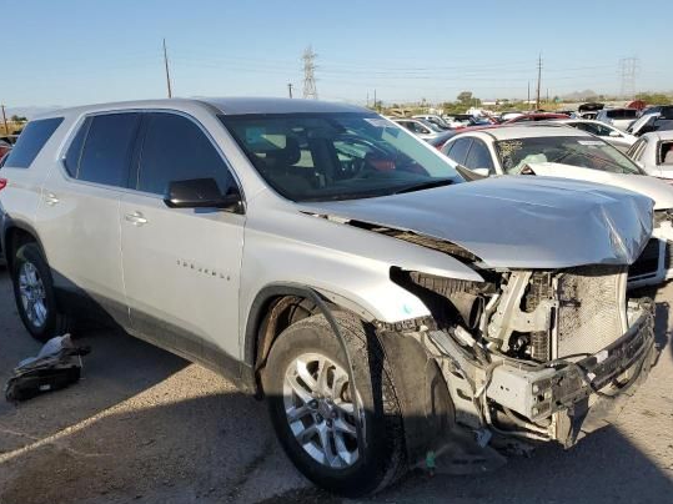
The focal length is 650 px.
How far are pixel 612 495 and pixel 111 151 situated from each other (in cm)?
374

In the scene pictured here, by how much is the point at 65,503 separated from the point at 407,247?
2.12 m

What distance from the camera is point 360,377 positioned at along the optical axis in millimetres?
2854

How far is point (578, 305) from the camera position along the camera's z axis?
128 inches

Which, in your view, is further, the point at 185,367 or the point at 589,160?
the point at 589,160

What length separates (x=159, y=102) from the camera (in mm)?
4333

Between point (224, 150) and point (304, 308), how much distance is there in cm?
102

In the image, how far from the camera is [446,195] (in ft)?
11.4

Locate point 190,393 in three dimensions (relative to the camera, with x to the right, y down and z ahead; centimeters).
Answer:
(-101, 98, 450)

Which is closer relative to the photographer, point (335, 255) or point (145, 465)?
point (335, 255)

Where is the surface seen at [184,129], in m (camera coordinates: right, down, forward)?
(-0.94, -0.76, 4.03)

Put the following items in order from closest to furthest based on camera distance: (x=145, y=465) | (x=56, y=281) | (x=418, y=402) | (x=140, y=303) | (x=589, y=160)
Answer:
(x=418, y=402) → (x=145, y=465) → (x=140, y=303) → (x=56, y=281) → (x=589, y=160)

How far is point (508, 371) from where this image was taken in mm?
2693

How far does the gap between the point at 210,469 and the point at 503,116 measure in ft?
112

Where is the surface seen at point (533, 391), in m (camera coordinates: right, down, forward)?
(0.79, 0.56, 2.61)

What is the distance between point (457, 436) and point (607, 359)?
79 cm

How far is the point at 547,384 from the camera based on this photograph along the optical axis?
2660mm

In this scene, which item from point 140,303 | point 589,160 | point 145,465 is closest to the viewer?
point 145,465

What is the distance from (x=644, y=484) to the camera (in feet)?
10.6

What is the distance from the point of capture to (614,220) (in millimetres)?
3122

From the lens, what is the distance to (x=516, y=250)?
268 cm

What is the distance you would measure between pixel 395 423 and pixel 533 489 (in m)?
0.90

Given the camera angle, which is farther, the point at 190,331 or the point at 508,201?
the point at 190,331
